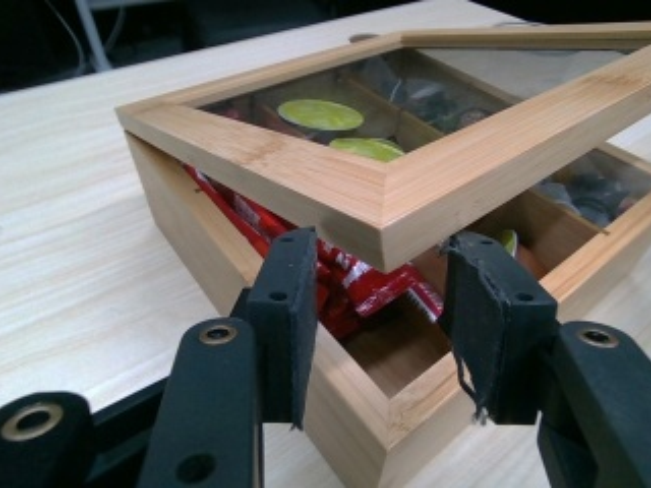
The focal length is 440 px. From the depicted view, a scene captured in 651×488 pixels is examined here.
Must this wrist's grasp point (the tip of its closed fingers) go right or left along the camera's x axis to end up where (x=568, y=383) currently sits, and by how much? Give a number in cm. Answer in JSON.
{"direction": "right", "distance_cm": 2.0}

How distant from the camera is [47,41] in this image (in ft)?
5.162

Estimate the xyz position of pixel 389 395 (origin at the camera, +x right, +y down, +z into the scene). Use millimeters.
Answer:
(32, 75, 217)

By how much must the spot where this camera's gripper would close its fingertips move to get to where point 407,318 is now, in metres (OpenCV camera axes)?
(0.032, 0.035, 0.135)

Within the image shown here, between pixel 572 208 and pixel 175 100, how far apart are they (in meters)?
0.231

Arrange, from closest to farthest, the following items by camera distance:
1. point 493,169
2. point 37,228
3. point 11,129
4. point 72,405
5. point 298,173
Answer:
point 72,405 → point 493,169 → point 298,173 → point 37,228 → point 11,129

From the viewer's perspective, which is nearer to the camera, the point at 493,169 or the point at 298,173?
the point at 493,169

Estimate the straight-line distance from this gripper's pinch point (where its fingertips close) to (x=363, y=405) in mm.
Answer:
54

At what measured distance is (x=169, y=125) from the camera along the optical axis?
0.711ft

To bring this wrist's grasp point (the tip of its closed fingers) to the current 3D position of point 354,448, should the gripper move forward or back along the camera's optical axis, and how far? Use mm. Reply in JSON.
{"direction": "forward", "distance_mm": 45}

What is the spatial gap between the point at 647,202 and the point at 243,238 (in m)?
0.203

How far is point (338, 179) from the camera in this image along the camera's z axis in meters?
0.114

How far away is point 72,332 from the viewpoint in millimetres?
250

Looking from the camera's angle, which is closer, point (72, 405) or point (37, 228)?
point (72, 405)

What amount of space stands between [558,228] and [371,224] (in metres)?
0.167

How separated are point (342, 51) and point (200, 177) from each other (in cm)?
16.4

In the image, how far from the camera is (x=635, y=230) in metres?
0.202

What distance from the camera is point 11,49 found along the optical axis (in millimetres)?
1575

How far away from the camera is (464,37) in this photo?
30.1 centimetres

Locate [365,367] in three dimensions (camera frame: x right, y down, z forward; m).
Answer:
(0.021, 0.064, 0.228)

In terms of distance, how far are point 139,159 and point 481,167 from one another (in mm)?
222

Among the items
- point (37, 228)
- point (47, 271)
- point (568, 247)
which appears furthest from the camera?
point (37, 228)

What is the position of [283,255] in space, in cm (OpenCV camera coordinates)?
(-0.8, 0.2, 9.0)

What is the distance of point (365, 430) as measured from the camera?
140 mm

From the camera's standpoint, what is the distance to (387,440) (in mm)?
135

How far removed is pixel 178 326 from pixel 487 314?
21.2 centimetres

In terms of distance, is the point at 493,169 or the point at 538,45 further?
the point at 538,45
